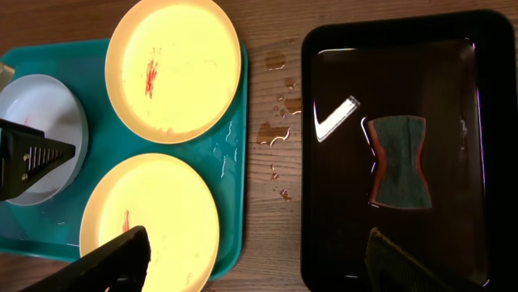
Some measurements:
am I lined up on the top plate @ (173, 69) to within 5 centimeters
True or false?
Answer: False.
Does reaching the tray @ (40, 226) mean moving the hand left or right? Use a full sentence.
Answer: Relative to the gripper, the tray @ (40, 226) is on the left.
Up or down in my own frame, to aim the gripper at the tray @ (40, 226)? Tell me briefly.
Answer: It's down.
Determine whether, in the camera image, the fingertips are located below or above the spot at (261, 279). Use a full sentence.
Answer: The fingertips appear above the spot at (261, 279) in the camera image.
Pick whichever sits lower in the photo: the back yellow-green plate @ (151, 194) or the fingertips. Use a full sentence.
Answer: The fingertips are lower in the photo.
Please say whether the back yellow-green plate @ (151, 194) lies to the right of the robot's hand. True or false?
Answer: False.
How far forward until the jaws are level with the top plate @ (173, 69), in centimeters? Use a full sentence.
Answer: Measured along the approach axis, the fingertips are short of the top plate @ (173, 69) by 27.7 centimeters.
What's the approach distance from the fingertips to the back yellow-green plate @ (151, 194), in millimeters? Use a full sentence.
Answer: Depth-wise, along the approach, the back yellow-green plate @ (151, 194) lies in front of the fingers by 205 millimeters.
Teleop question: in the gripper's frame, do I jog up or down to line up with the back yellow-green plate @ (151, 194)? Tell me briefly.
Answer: It's down.
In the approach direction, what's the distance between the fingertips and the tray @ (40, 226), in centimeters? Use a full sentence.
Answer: The forward offset of the tray @ (40, 226) from the gripper's fingertips along the tool axis is 22.2 centimeters.
